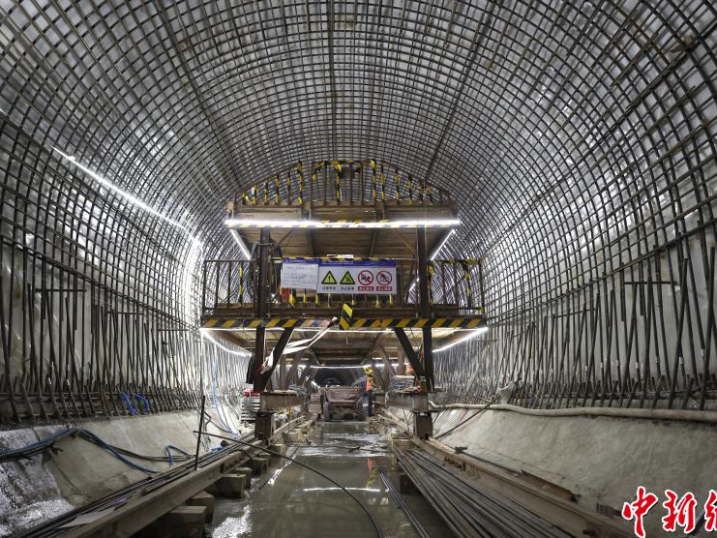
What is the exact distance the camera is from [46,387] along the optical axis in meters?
7.24

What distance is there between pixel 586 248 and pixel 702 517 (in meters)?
6.23

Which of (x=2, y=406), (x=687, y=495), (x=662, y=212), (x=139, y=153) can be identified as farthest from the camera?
(x=139, y=153)

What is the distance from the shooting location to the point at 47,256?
765cm

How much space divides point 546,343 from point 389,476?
175 inches

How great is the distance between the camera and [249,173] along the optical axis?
1561 cm

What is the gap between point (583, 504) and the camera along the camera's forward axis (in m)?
5.49

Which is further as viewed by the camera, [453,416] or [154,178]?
[453,416]

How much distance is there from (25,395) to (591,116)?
9700 millimetres

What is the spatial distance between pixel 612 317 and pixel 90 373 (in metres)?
8.81

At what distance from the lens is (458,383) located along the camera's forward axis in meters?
18.5

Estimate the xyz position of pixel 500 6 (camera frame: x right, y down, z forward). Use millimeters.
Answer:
(2594, -4811, 9419)

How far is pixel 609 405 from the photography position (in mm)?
7811

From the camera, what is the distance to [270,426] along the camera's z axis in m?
11.7

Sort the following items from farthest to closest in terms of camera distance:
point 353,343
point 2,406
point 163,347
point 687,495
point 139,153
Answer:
1. point 353,343
2. point 163,347
3. point 139,153
4. point 2,406
5. point 687,495

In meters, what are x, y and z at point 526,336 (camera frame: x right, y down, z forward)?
(3.98, 1.60, 12.13)

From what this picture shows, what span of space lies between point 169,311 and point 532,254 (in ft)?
31.3

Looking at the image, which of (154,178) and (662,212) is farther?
(154,178)

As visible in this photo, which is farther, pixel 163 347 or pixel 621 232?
pixel 163 347

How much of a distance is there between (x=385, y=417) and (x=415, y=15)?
56.2 feet

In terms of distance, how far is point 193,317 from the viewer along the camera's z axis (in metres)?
16.0

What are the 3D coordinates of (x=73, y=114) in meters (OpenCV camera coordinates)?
(-4.52, -2.44, 7.85)

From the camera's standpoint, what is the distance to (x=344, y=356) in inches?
1229
